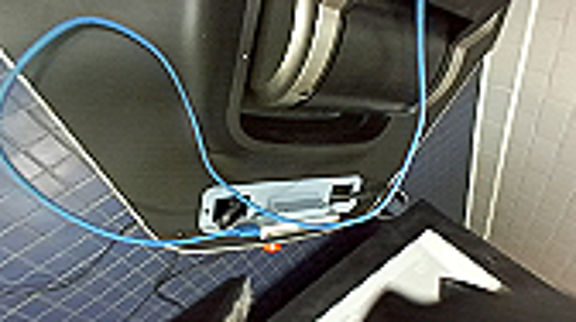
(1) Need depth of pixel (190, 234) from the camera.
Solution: about 31.9 centimetres
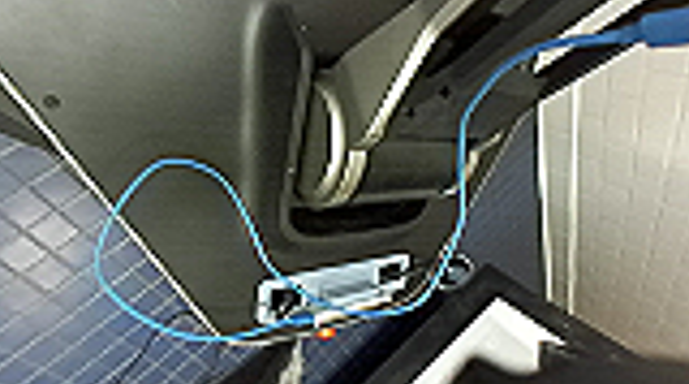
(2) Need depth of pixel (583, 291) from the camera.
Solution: about 165.0 centimetres
